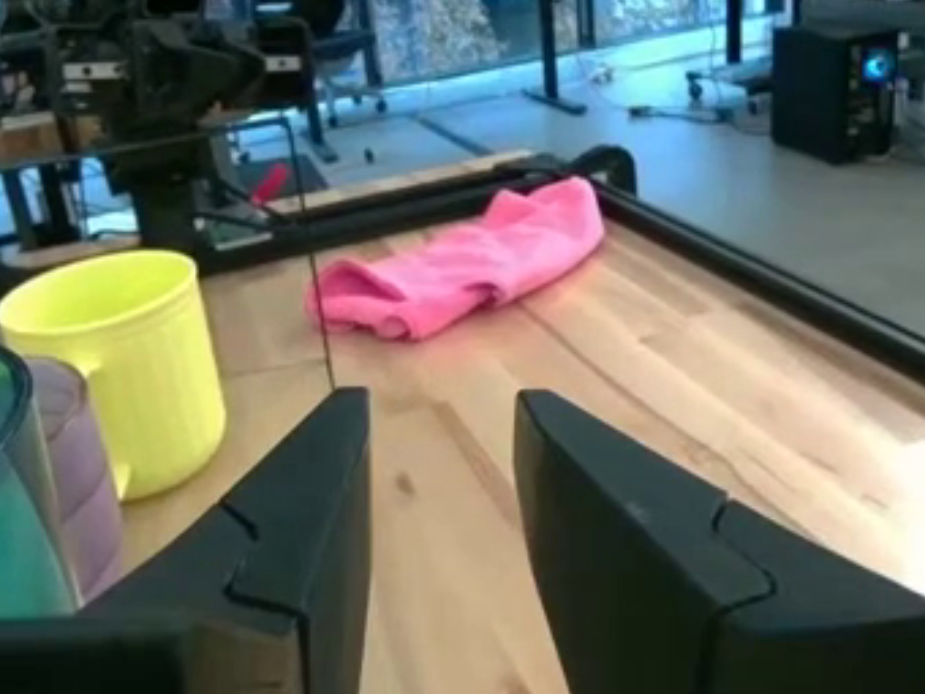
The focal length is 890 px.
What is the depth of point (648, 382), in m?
0.511
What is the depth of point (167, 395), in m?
0.377
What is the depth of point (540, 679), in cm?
32.9
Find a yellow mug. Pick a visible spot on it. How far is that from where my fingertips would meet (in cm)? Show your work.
Where the fingertips would meet: at (466, 426), depth ~ 10.9 cm
Yellow mug: at (150, 390), depth ~ 37.1 cm
Ahead = object depth - fingertip depth = 37.1 - 10.9 = 26.2 cm
Right of the fingertips ~ -10.7 cm
Down from the fingertips ~ 3.0 cm
Total distance = sqrt(ahead**2 + right**2 + down**2) = sqrt(26.2**2 + (-10.7)**2 + 3.0**2) = 28.5 cm
